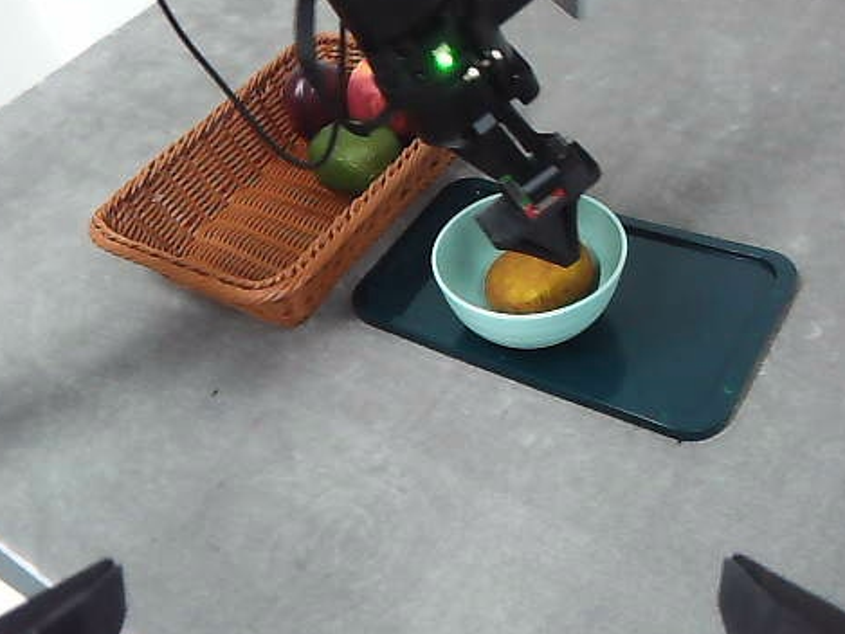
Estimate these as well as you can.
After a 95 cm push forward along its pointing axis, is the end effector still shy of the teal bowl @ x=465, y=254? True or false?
false
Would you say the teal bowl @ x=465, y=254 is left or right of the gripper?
right
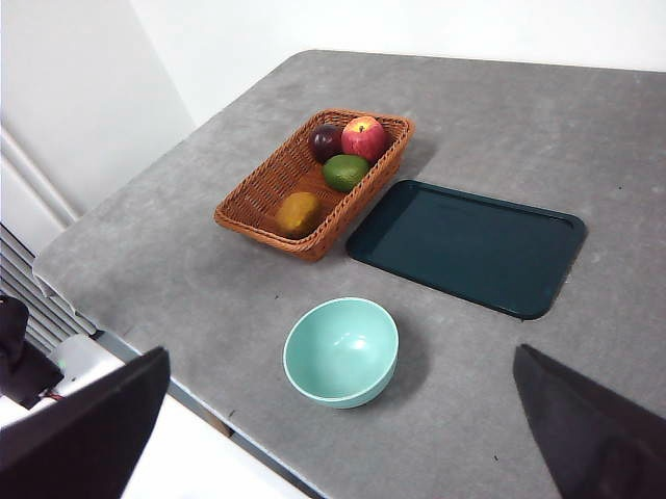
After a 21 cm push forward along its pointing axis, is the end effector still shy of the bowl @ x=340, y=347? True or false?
true
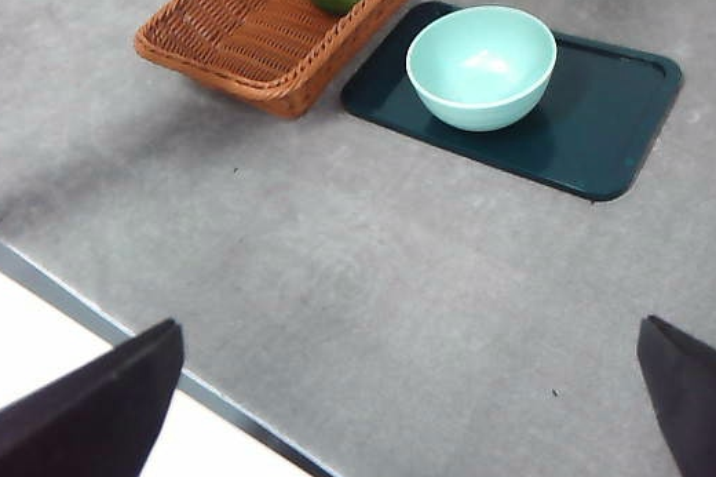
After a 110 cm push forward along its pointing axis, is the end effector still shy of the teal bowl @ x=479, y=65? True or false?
false
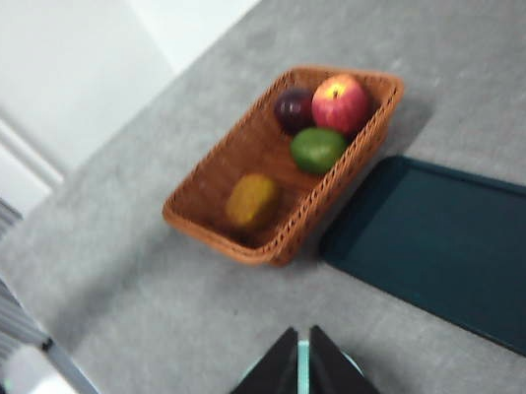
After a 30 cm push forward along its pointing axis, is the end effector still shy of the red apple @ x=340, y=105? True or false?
true
